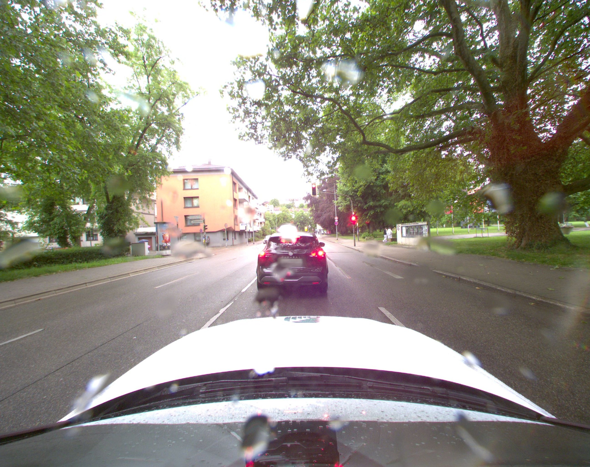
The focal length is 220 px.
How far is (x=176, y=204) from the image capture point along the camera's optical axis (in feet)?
110

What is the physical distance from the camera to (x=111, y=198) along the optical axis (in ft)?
55.0

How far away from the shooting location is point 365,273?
8.19 m

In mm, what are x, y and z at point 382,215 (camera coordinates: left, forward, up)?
(-12372, 32981, 2450)

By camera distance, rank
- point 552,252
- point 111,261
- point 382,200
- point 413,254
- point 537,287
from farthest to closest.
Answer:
point 382,200, point 111,261, point 413,254, point 552,252, point 537,287

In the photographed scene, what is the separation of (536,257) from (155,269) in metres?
16.9

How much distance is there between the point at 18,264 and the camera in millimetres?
11528

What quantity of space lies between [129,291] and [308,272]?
579cm

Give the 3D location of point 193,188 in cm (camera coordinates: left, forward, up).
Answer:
(1640, 3418, 672)

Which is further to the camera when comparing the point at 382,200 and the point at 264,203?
the point at 264,203

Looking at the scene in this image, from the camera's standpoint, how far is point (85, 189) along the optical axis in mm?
19821

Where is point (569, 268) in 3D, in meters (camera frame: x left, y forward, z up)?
(-7.84, 6.39, -1.04)

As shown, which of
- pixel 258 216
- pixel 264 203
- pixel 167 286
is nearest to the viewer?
pixel 167 286

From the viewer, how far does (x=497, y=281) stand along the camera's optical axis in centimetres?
592

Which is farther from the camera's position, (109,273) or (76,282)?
(109,273)

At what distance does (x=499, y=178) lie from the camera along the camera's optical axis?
911 centimetres

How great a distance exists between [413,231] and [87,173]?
19.7 meters

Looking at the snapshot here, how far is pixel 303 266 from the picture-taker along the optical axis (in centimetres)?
523

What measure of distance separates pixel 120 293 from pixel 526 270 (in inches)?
493

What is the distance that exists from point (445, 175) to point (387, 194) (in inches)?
746

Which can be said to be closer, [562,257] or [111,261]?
[562,257]

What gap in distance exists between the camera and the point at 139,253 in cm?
1866

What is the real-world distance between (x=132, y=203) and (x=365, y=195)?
1112 inches
